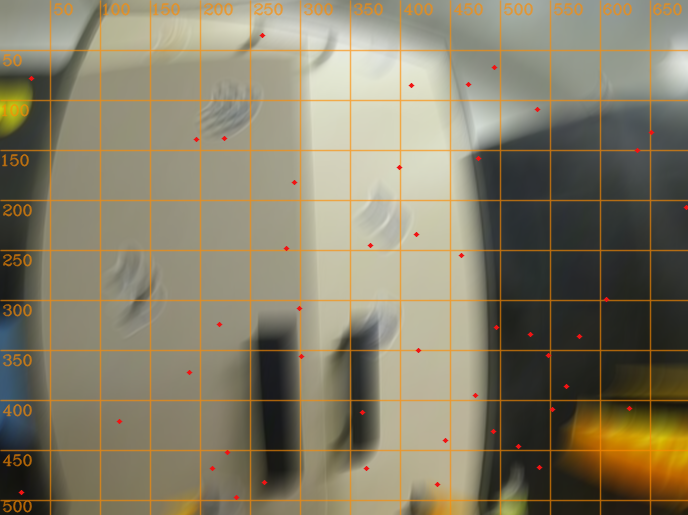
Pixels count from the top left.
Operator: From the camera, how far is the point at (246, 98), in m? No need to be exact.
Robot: Approx. 0.29 m.
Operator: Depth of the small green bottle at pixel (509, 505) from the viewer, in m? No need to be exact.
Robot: Approx. 0.68 m.
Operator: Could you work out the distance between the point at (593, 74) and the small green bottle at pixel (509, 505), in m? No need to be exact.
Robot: Approx. 2.68 m.
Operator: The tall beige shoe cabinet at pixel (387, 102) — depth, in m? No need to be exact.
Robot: Approx. 0.54 m.
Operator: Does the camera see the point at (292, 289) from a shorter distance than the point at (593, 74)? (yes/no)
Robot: Yes.
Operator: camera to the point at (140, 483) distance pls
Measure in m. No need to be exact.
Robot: Approx. 0.23 m.
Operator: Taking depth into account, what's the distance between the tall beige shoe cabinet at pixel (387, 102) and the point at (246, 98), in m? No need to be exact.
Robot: Approx. 0.30 m.
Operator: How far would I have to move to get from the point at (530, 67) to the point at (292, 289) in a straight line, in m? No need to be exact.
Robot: Approx. 2.65 m.
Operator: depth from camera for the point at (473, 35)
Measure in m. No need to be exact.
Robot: Approx. 1.95 m.
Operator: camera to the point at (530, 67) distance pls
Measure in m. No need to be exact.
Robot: Approx. 2.15 m.
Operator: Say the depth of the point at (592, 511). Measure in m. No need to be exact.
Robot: Approx. 0.83 m.
